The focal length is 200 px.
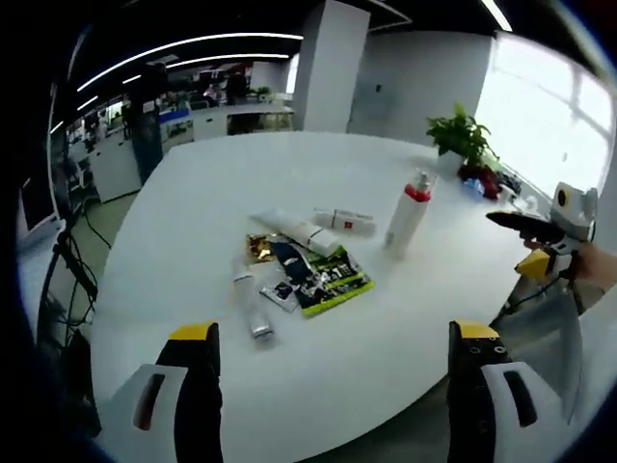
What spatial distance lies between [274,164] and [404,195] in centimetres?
45.9

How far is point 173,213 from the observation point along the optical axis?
359 mm

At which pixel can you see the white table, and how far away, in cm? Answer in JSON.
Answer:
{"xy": [193, 193], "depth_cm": 42.8}

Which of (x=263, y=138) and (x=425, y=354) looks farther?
(x=263, y=138)

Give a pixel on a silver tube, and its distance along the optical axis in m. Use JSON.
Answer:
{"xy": [253, 307], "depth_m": 0.218}

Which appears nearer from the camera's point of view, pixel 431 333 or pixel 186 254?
pixel 431 333

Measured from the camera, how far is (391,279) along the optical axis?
1.046 ft

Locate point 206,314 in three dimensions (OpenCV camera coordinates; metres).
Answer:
(-0.160, 0.101, 0.220)

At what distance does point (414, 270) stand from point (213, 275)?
1.091 ft

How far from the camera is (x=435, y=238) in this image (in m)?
0.426

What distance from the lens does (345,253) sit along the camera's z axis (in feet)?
1.133

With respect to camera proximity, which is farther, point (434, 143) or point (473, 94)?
point (473, 94)

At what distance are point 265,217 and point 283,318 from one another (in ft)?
0.713

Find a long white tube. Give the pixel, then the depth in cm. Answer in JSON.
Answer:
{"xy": [299, 231], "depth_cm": 33.4}

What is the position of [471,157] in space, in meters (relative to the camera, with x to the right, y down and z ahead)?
(0.724, -0.405, 0.790)

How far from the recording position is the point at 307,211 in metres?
0.429

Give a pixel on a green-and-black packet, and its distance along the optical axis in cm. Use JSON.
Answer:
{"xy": [326, 278], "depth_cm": 29.7}

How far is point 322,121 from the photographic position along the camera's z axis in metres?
2.529

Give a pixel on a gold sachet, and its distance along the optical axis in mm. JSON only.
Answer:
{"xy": [258, 247], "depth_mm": 322}

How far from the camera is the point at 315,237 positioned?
0.324 meters

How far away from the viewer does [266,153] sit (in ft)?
2.255

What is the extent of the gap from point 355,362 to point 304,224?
232mm

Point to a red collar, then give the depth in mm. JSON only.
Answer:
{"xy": [417, 194], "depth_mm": 282}
